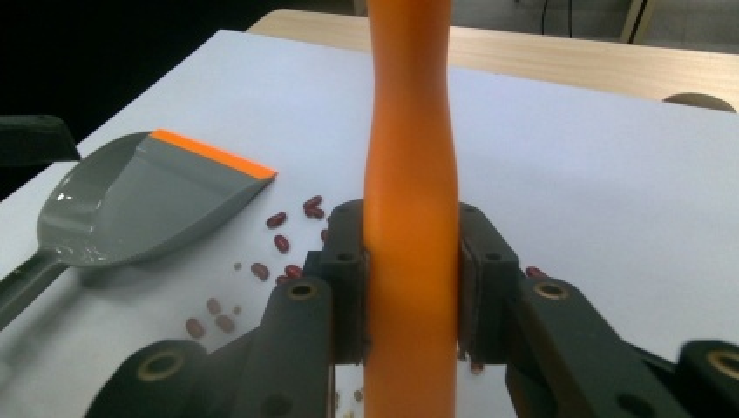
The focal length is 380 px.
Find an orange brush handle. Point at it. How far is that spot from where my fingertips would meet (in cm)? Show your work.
Where the fingertips would meet: at (398, 230), depth ≈ 11.2 cm
Orange brush handle: at (412, 201), depth ≈ 8.4 cm
Forward = object depth - fingertip depth = 8.4 - 11.2 = -2.8 cm
Right of the fingertips ≈ 0.1 cm
Down from the fingertips ≈ -0.8 cm
Total distance = √(forward² + right² + down²) = √((-2.8)² + 0.1² + (-0.8)²) = 2.9 cm
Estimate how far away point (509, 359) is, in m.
0.07
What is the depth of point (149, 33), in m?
0.78
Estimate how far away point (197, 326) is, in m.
0.25
